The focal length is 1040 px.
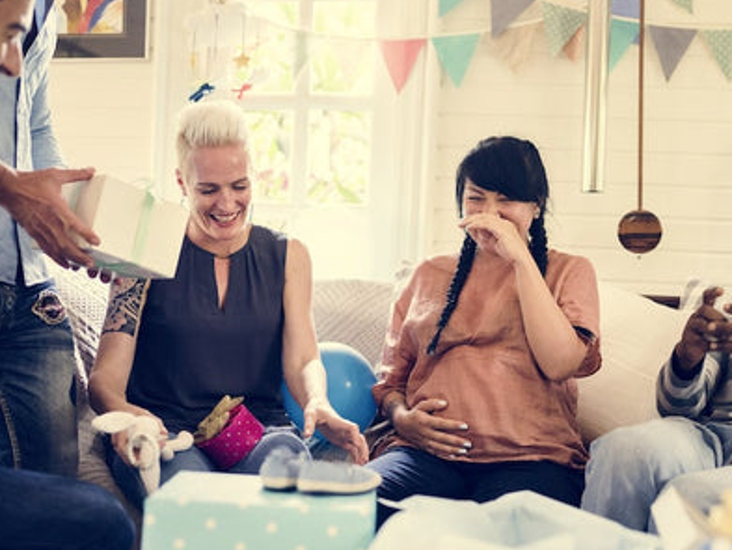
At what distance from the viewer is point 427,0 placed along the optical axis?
355cm

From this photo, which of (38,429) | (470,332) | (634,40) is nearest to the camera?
(38,429)

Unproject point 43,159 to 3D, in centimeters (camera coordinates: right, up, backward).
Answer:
(-64, 23, -212)

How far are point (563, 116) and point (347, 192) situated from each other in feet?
2.62

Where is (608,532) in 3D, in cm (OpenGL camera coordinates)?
(27, -29, -114)

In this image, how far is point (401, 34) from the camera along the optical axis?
3.57 m

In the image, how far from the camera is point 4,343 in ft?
6.04

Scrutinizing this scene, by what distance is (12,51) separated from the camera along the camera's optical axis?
1.45 metres

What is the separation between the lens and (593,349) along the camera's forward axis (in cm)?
212

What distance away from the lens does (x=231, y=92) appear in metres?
3.61

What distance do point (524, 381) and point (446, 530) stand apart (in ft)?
3.21

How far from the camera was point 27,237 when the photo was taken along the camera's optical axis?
1.84m

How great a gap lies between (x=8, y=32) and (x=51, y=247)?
0.37 metres

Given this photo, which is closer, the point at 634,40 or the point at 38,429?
the point at 38,429

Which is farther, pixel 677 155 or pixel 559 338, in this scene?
pixel 677 155

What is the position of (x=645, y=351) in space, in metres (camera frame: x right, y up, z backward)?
(0.66, -0.18, -2.41)

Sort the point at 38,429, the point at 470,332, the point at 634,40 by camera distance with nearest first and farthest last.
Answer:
the point at 38,429 → the point at 470,332 → the point at 634,40

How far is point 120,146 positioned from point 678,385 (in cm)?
239

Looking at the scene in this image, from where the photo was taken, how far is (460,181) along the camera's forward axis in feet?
7.41

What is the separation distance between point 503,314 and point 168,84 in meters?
2.05

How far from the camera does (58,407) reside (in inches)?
72.9

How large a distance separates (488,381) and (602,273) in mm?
1541

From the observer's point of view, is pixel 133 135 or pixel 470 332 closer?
pixel 470 332
